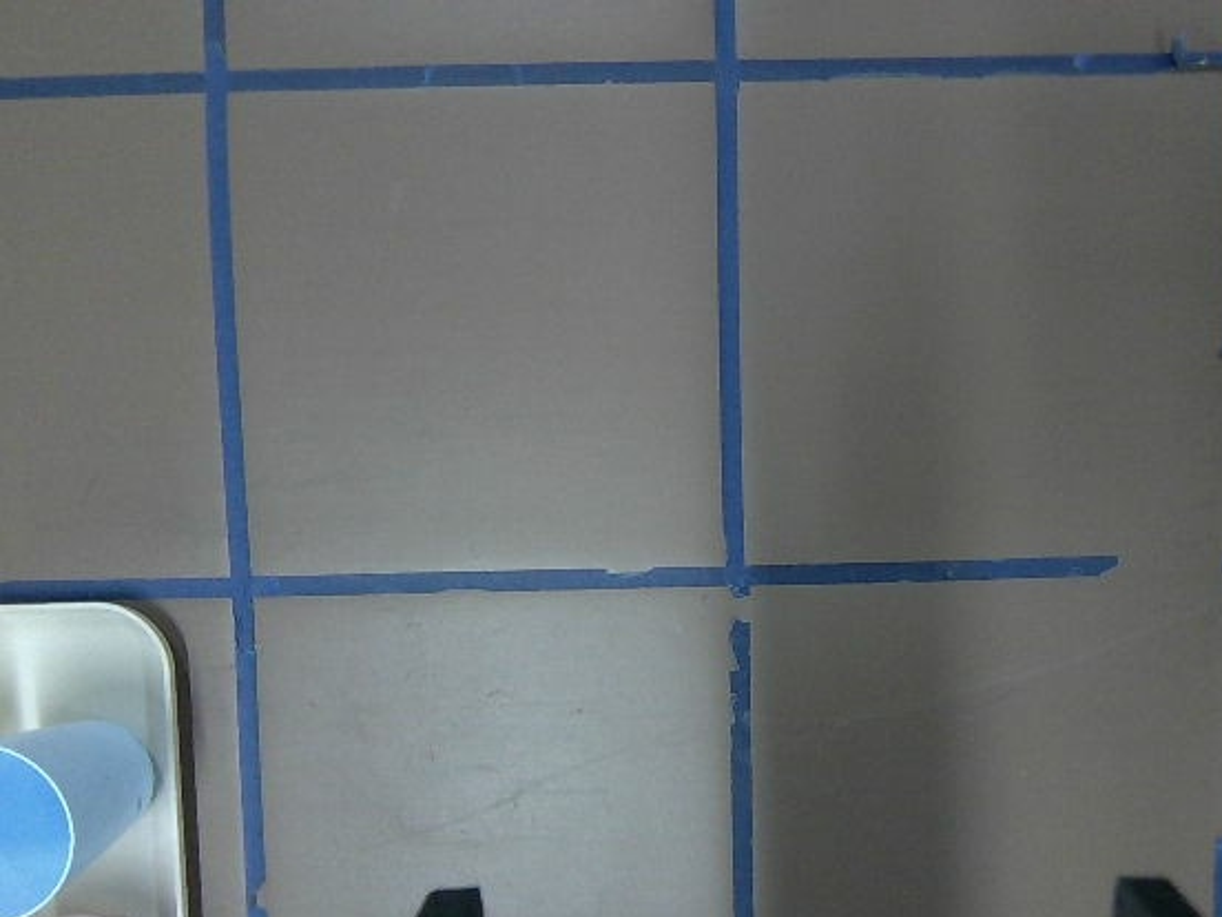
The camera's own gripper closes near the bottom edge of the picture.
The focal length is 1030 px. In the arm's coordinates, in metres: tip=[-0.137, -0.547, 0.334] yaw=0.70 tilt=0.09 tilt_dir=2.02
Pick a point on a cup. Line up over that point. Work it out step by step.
Cup: pixel (76, 780)
Going straight down, the gripper lands at: (731, 635)
Error right in the picture ≈ -0.280 m
Error up in the picture ≈ -0.047 m
Picture right, in the arm's axes = (cos(yaw), sin(yaw)) = (cos(0.70), sin(0.70)) = (0.765, 0.644)
Picture up, in the arm's axes = (-sin(yaw), cos(yaw)) = (-0.644, 0.765)
Move = error right × picture right + error up × picture up = -0.280 × (0.765, 0.644) + (-0.047) × (-0.644, 0.765) = (-0.184, -0.216) m
New position = tip + move = (-0.137, -0.547) + (-0.184, -0.216) = (-0.321, -0.763) m
Distance to move = √((-0.184)² + (-0.216)²) = 0.284 m
Already lined up (within 0.02 m)? 0.284 ≥ 0.02, so no
